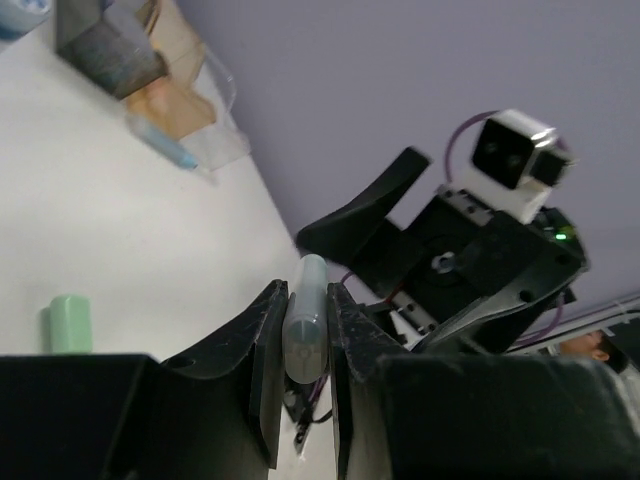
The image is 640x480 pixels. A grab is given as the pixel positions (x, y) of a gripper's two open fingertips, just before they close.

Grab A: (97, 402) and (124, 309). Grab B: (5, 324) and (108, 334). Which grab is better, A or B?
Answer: B

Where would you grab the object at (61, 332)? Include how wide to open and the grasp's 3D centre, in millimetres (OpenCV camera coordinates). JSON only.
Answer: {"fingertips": [[27, 322], [93, 330]], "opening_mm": 45, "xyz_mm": [-171, 53, 256]}

